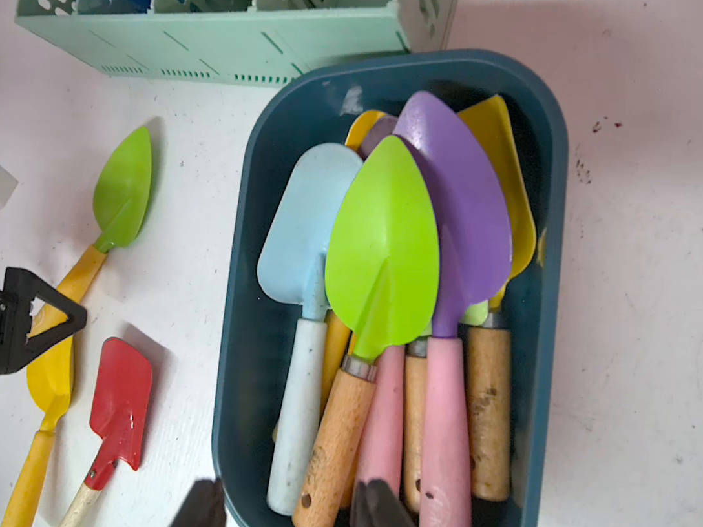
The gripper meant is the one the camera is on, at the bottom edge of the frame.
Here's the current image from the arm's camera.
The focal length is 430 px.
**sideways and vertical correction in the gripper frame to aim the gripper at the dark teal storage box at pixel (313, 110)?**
right by 0.6 centimeters / up by 4.6 centimeters

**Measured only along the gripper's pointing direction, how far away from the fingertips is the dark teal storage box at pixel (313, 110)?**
20.8 centimeters

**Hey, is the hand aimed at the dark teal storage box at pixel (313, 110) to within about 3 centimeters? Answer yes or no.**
no

